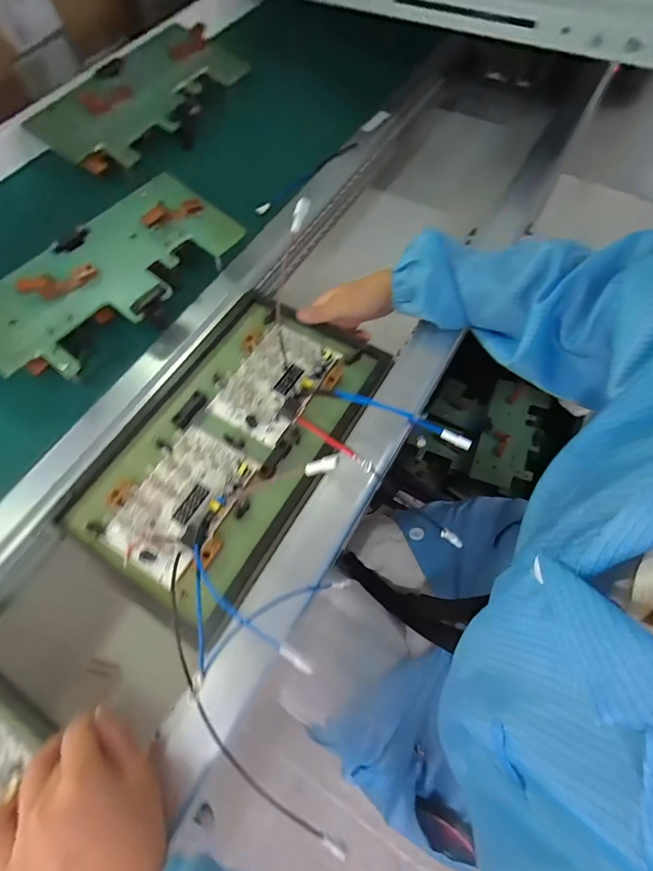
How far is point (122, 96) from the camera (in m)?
0.505
